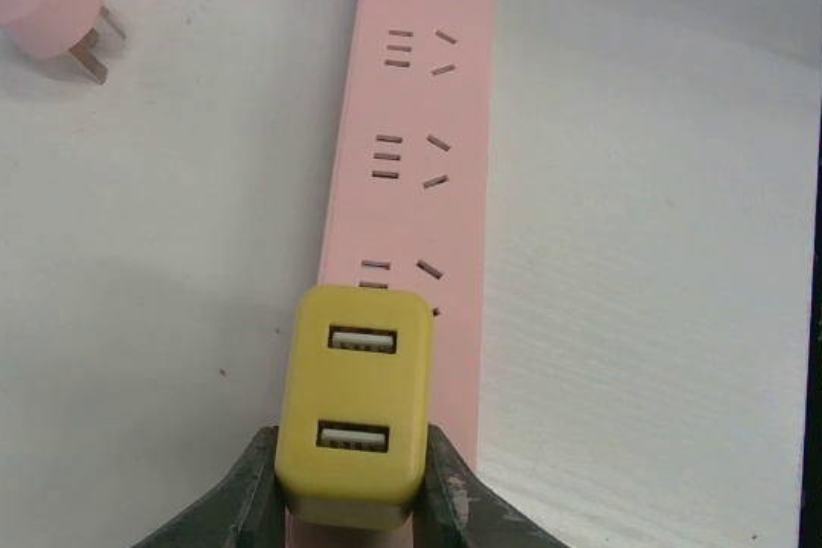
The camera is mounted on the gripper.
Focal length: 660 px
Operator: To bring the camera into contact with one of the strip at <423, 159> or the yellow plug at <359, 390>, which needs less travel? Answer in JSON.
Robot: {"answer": "the yellow plug"}
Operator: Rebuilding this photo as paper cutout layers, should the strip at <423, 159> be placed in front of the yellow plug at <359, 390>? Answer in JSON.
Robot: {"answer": "no"}
